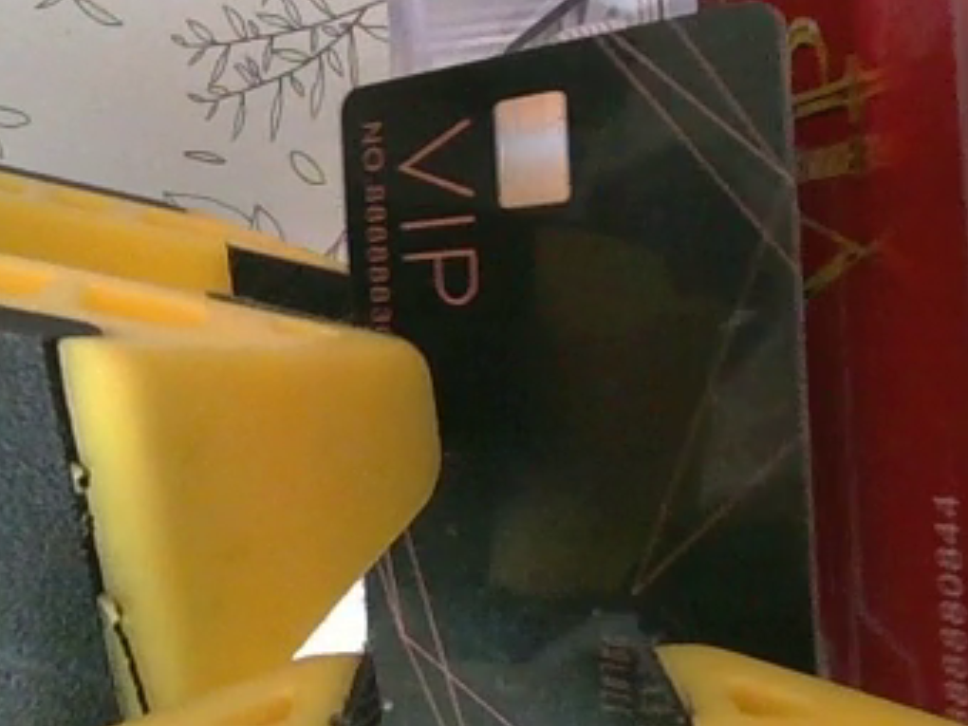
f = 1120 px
Q1. If someone named the wrong side of the red cards at (903,249) for the black VIP card at (590,365) from the camera's view, which side would the error say: left or right?
A1. right

Q2. A crop window starts centred on the image; to move it farther from the red cards at (903,249), should it slide right or left?
A2. left

Q3. Treating the image as a 2D array with row 0 at the bottom, is the black VIP card at (590,365) in a higher-numbered row than the red cards at (903,249)?
A3. no

